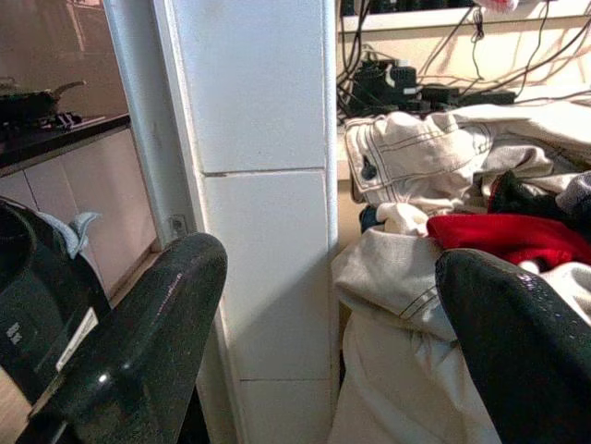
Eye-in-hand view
Measured in 3D, the distance from pixel (514,284) to pixel (364,363) is 29.4 cm.
Measured in 3D, the distance from pixel (544,153) to pixel (526,173) is 2.5 cm.
Measured in 3D, the distance from pixel (241,50) to pixel (237,271) is 22.2 cm.
The z-distance from the camera to pixel (526,173) is 38.5 cm.
Depth comparison of pixel (514,284) and pixel (237,271): the farther is pixel (237,271).
The estimated depth of pixel (364,363) from the camera is 34.2 cm.
In terms of distance to the camera, between pixel (241,50) and pixel (300,294) the larger belongs to pixel (300,294).
Pixel (544,153) has a depth from the camera of 37.7 cm.
